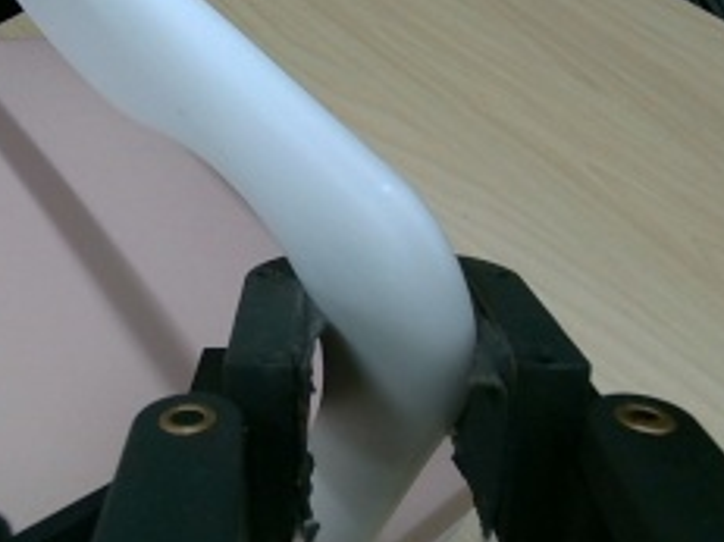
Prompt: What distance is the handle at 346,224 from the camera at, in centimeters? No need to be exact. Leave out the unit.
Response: 9

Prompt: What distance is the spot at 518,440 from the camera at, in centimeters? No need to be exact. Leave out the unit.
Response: 8

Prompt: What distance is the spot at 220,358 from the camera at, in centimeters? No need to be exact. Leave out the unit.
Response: 9

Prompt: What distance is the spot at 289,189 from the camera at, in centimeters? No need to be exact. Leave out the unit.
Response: 9

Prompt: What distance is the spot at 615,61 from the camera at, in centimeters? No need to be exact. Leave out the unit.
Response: 46

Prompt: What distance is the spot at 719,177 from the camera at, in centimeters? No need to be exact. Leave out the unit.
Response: 41

